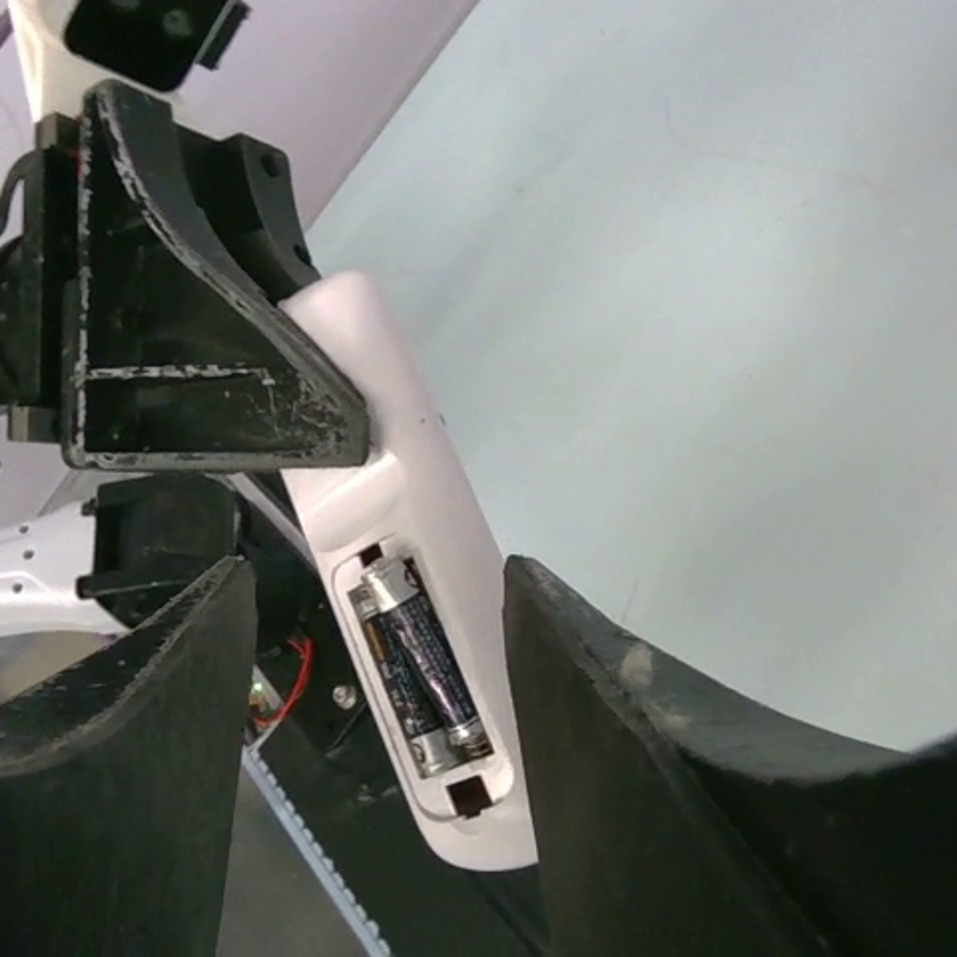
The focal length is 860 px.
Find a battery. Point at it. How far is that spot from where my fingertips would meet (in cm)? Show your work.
Where the fingertips would meet: pixel (378, 580), depth ~ 14.9 cm
Battery: pixel (407, 619), depth ~ 19.2 cm
Forward = object depth - fingertip depth = 19.2 - 14.9 = 4.3 cm
Right of the fingertips ~ 0.6 cm
Down from the fingertips ~ 1.4 cm
Total distance = sqrt(forward**2 + right**2 + down**2) = sqrt(4.3**2 + 0.6**2 + 1.4**2) = 4.6 cm
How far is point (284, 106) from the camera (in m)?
0.726
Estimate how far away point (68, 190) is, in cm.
23.0
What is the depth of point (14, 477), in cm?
76.7
